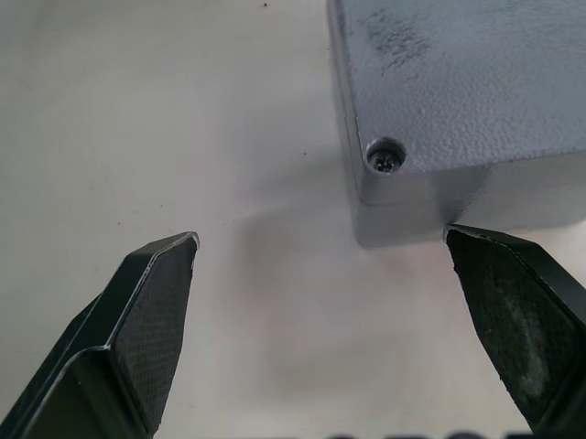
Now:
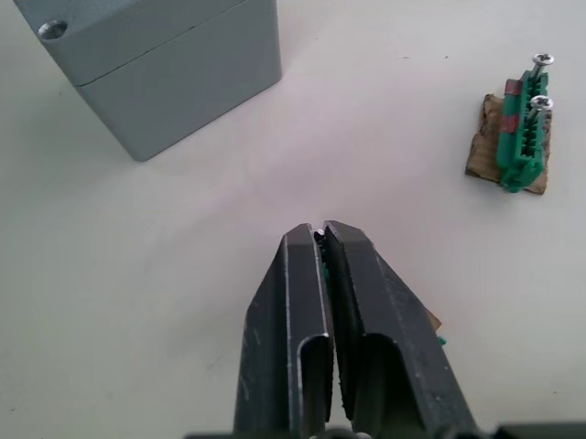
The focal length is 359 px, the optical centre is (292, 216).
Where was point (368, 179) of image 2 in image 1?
out of view
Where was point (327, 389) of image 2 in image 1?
on the gripper
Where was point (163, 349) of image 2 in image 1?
out of view
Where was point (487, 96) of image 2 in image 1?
out of view
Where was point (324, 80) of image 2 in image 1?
out of view
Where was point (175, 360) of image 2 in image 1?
out of view
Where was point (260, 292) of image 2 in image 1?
on the gripper
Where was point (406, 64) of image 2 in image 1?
out of view
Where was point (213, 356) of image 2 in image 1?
out of view
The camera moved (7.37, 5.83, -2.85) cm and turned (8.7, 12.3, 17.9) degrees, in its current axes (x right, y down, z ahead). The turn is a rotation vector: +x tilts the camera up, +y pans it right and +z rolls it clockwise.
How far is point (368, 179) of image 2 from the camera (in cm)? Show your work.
Same point in image 1: out of view, so can't triangulate
Estimated depth ≈ 14.1 cm
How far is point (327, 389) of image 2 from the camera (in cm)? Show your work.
Same point in image 1: it moves with the camera, so can't triangulate
Estimated depth ≈ 6.6 cm
